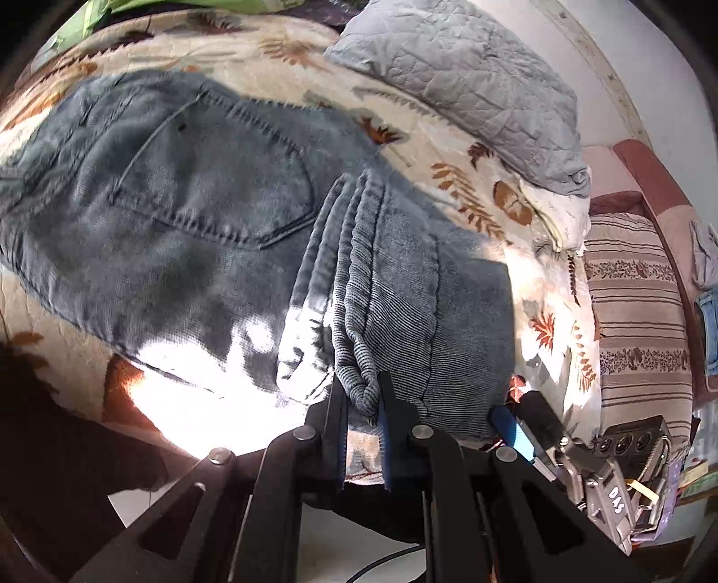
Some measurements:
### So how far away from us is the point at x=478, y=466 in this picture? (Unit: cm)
6.5 cm.

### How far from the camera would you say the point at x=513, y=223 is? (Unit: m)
0.404 m.

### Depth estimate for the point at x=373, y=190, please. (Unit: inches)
7.5 in.

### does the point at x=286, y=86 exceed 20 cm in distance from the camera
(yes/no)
Yes.

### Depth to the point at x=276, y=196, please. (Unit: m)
0.161 m.

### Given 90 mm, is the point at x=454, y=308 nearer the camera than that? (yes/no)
No.

